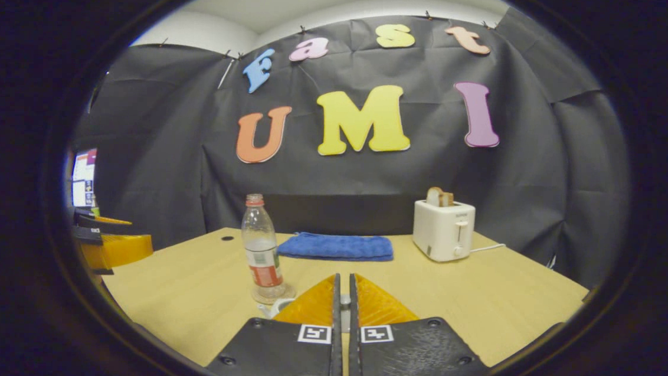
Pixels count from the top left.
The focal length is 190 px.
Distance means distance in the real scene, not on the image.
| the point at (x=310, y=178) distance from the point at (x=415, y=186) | 41 cm |
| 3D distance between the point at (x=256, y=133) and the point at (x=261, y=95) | 27 cm |
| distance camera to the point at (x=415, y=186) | 64 cm |
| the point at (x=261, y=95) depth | 89 cm |
